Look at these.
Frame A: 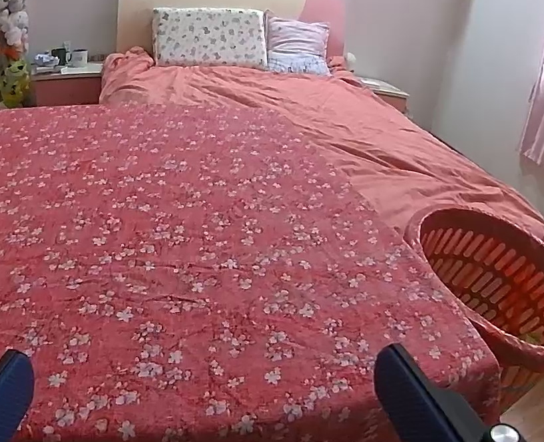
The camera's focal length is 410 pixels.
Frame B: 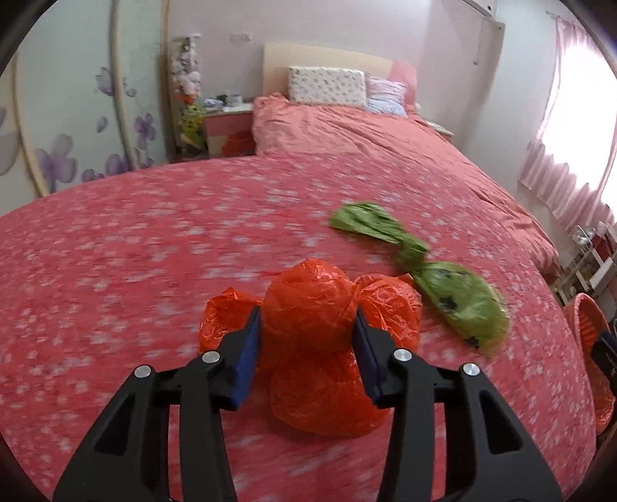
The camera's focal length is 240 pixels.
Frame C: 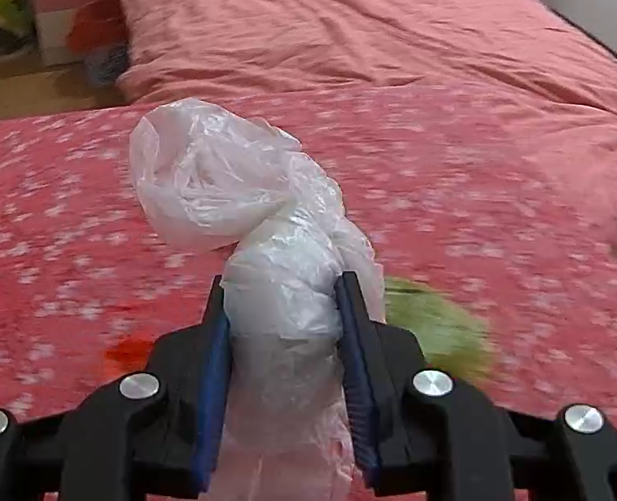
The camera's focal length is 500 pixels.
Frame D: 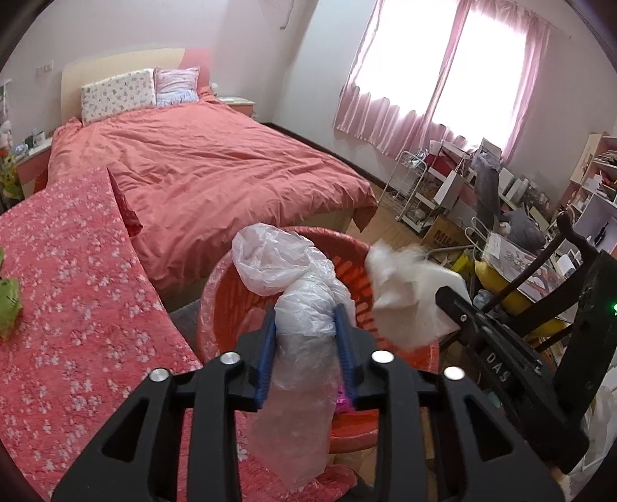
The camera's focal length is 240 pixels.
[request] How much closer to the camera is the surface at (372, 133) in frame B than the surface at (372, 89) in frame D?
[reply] 64.8 cm
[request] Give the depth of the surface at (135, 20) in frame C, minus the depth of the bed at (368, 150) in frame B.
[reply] 21.3 cm
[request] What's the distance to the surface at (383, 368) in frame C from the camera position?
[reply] 8.3 cm
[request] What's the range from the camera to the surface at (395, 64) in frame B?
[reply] 167.8 cm
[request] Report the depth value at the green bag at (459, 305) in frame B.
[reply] 15.4 cm
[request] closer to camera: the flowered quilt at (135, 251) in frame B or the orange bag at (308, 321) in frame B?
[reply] the orange bag
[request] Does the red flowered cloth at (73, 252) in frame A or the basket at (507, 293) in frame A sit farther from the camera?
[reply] the basket
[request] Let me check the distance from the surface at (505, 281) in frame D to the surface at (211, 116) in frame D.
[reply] 192.9 cm
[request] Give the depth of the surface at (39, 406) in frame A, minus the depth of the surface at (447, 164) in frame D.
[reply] -135.0 cm
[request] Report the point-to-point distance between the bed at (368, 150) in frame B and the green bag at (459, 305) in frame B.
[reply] 108.8 cm
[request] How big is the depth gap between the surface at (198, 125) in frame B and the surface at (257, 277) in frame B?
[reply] 152.1 cm
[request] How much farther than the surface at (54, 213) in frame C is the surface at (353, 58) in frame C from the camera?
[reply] 71.9 cm
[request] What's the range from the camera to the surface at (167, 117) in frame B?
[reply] 166.4 cm
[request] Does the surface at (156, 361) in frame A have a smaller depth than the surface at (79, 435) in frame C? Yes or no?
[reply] no
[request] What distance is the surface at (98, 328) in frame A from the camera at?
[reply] 24.5 cm
